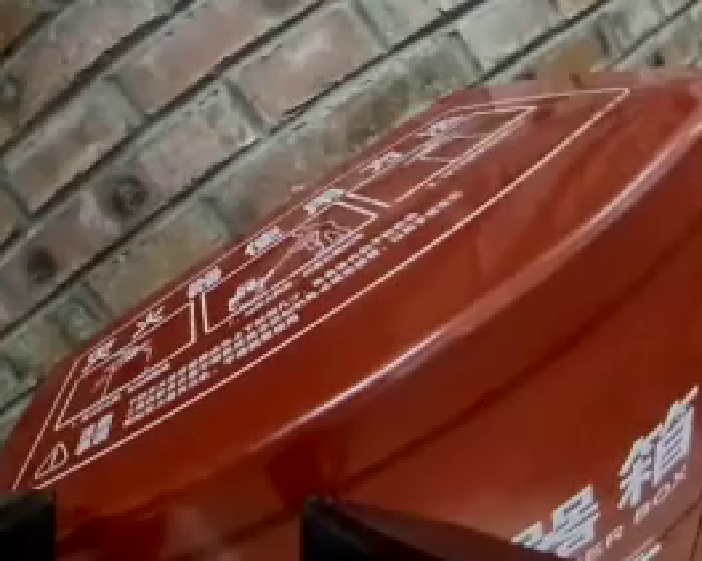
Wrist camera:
Input: Which is farther out, the red metal fire extinguisher box at (519, 437) or pixel (453, 107)?
Output: Pixel (453, 107), I'd say.
Input: How far would I have to move to get from the red metal fire extinguisher box at (519, 437) to pixel (432, 235) in a straight line (centimeters)?
Output: Estimated: 6.5 cm.
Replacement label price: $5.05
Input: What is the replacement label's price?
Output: $5.05
Input: Length of the straight line joining pixel (381, 362) and pixel (453, 107) (centimeters)?
Output: It comes to 21.0 cm.
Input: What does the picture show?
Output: A glossy red box with white Chinese text and instruction diagrams on its top stands against a brick wall, with dark gripper tips at the bottom edge.
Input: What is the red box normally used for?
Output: Storing fire extinguishers
